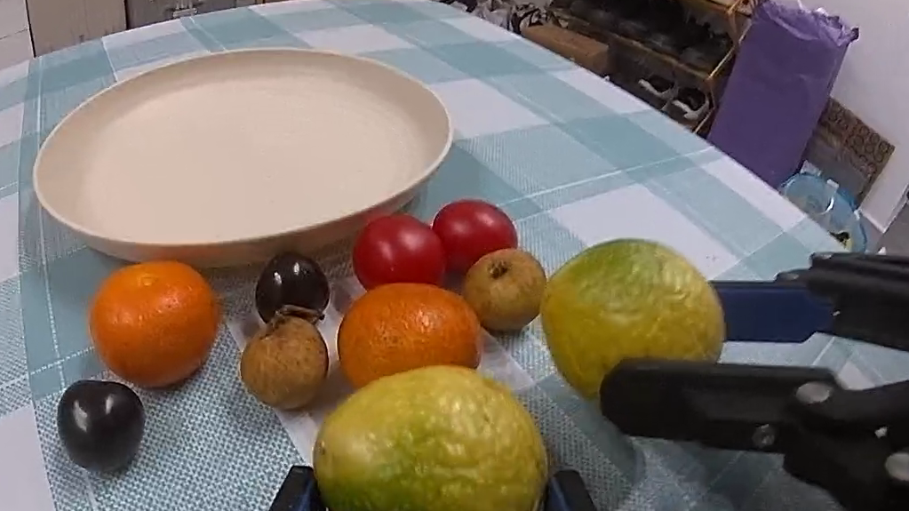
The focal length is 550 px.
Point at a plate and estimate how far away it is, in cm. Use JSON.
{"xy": [235, 157], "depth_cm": 24.2}
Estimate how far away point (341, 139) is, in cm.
26.4
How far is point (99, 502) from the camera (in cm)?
12.7
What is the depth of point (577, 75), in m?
0.40
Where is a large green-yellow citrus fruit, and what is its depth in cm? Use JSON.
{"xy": [433, 466], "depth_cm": 10.1}
